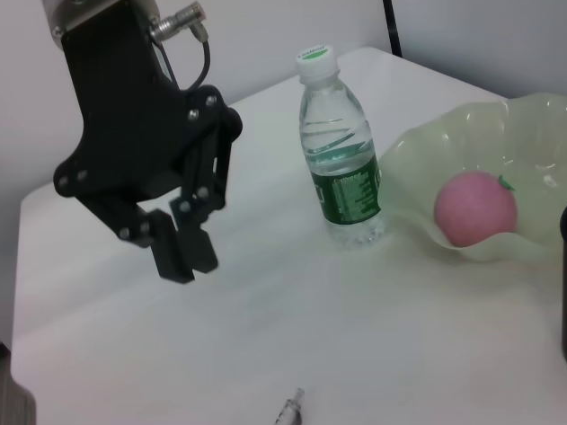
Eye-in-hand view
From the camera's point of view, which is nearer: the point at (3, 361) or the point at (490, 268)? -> the point at (490, 268)
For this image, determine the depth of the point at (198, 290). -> approx. 51.4cm
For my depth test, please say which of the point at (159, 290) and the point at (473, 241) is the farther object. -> the point at (159, 290)
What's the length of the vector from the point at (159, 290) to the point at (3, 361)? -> approx. 139.7cm
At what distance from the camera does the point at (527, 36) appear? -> approx. 58.8cm
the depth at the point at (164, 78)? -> approx. 28.9cm
